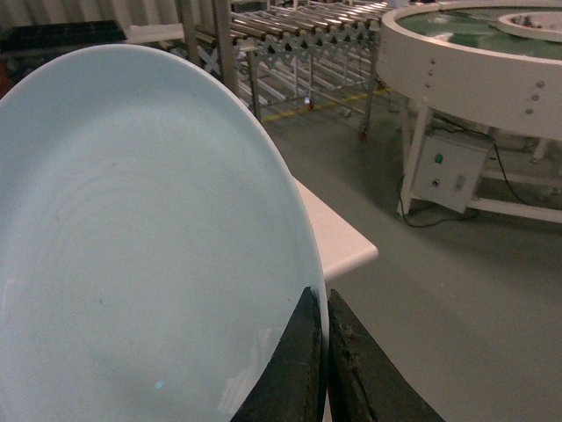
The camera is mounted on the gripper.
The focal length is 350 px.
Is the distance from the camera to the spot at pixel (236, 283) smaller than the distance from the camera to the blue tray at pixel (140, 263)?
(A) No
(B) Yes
B
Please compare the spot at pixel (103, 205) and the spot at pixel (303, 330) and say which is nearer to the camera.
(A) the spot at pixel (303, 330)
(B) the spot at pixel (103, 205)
A
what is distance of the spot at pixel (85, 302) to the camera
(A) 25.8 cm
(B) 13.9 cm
B
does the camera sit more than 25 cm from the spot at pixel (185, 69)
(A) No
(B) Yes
A
